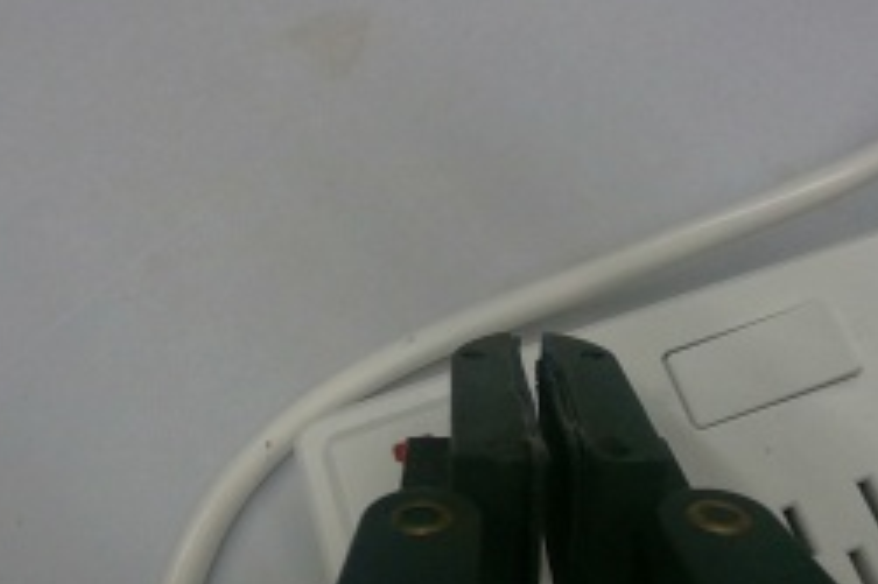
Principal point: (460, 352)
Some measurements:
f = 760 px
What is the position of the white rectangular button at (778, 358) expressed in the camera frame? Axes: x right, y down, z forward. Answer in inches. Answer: [2.1, 0.0, 5.0]
